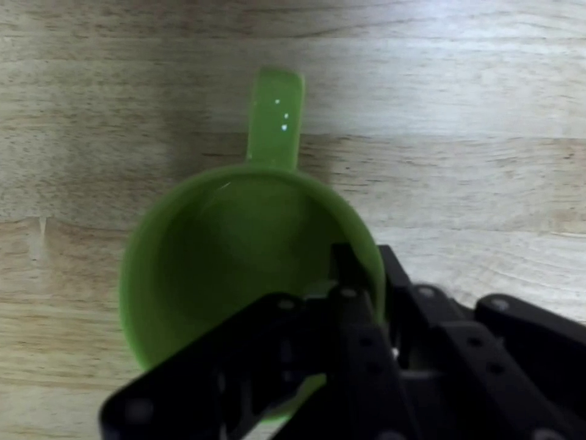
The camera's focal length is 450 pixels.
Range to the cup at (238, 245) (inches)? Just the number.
8.7
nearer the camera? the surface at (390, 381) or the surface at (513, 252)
surface at (390, 381)
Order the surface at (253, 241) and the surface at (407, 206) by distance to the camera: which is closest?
surface at (253, 241)
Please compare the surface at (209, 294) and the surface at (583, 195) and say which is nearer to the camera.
surface at (209, 294)
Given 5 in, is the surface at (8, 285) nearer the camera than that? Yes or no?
No.
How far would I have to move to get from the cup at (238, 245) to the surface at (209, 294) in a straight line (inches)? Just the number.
1.1
